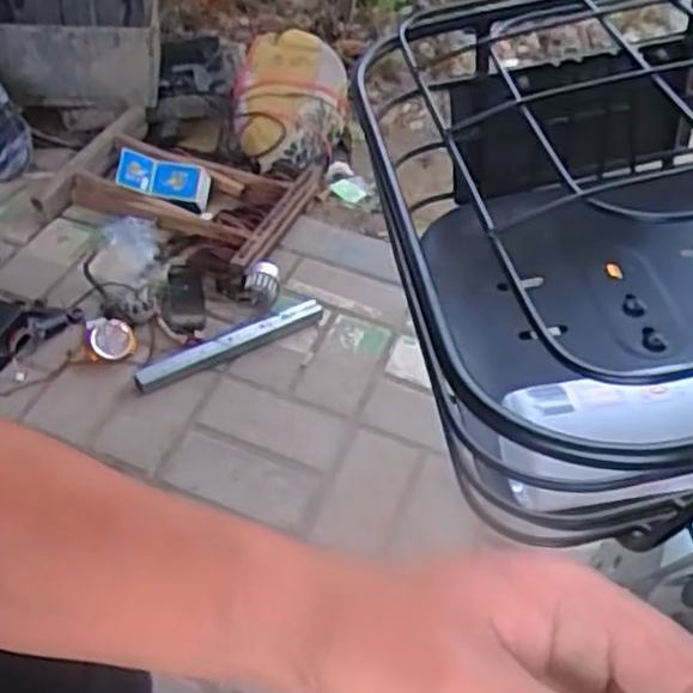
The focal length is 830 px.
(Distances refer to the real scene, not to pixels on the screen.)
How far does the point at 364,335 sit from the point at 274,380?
158 millimetres

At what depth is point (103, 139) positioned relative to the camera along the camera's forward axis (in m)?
1.437

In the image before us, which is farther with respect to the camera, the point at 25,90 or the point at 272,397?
the point at 25,90

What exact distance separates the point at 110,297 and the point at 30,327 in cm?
12.1

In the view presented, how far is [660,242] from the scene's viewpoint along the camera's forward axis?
51.6 cm

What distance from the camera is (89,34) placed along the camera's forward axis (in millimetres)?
1400

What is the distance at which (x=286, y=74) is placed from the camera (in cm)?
149.9

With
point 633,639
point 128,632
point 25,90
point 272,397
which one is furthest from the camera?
point 25,90

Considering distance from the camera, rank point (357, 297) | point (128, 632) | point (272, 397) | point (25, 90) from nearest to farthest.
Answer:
point (128, 632)
point (272, 397)
point (357, 297)
point (25, 90)

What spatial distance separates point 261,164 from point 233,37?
1.490ft

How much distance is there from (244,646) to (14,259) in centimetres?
110.9

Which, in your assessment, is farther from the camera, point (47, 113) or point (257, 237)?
point (47, 113)

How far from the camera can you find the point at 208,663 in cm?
27.0

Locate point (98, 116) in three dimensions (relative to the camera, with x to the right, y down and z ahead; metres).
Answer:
(-0.444, -0.411, 1.475)

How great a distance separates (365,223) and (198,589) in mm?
1200

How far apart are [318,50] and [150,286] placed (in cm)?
60.3

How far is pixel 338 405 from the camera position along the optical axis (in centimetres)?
112.1

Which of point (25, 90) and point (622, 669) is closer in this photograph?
point (622, 669)

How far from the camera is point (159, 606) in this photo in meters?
0.269

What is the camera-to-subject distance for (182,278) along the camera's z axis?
1218mm

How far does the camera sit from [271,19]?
1700 mm

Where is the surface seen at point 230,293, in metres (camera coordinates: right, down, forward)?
(-0.172, -0.078, 1.221)

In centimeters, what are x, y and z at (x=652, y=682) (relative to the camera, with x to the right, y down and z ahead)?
(7.8, 8.5, 21.2)
